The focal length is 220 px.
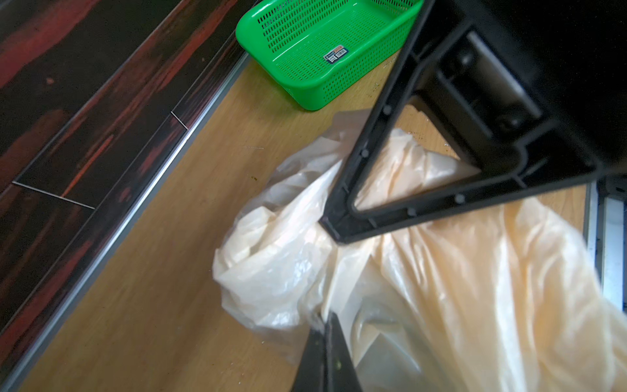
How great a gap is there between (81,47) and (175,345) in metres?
0.420

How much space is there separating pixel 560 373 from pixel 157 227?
1.661ft

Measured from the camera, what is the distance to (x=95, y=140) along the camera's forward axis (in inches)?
13.92

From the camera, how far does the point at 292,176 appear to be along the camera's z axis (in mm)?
98

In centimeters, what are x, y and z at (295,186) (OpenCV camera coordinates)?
(-1.1, -0.5, 9.5)

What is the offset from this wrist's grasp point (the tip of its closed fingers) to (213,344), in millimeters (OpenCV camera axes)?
(-158, 149, 225)

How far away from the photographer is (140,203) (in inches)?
17.05

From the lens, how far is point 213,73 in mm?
512

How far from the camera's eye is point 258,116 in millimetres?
471

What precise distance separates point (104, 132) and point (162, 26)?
0.200 metres

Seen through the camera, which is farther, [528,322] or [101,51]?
[101,51]

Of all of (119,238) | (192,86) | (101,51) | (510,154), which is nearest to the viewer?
(510,154)

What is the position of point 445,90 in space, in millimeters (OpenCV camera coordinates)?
(40, -32, 70)

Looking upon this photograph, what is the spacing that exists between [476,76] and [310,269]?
82mm

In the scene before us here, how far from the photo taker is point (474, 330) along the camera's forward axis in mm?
72

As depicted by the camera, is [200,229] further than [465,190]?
Yes

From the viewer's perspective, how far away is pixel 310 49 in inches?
20.37

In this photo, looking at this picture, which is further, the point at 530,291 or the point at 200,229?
the point at 200,229

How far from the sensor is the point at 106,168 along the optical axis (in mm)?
381

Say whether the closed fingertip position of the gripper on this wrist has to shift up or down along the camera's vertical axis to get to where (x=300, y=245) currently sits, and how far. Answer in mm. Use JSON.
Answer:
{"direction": "up", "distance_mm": 33}

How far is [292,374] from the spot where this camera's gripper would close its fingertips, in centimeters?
26.5

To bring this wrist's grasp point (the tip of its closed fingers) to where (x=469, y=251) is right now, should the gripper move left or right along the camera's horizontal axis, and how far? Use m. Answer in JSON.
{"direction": "right", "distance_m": 0.051}

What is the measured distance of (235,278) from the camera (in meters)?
0.082

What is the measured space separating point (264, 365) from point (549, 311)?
0.333 m

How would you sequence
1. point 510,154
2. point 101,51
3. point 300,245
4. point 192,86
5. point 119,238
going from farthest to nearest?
point 192,86, point 119,238, point 101,51, point 300,245, point 510,154

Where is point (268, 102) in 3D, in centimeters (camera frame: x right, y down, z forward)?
(-11.6, -19.8, 48.2)
